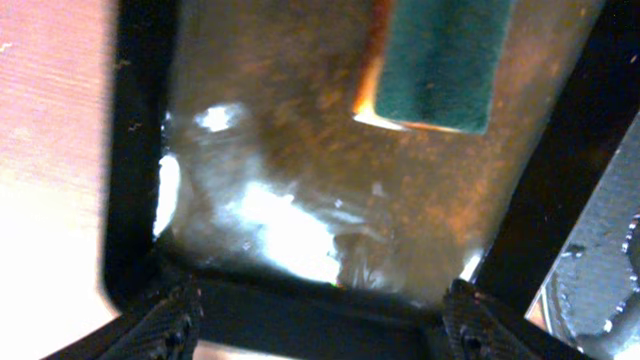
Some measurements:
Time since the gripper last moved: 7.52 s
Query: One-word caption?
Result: Tray
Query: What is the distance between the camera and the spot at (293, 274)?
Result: 178 millimeters
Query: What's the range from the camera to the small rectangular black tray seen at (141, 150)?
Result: 141 millimeters
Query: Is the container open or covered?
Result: It is open at the top, with its inside visible.
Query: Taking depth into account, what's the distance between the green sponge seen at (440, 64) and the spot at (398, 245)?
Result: 94 millimeters
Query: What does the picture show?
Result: A blurry close-up of a black-rimmed tray with a shiny brownish base, holding a dark green block-like item with an orange and whitish edge.
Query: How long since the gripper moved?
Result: 7.52 seconds
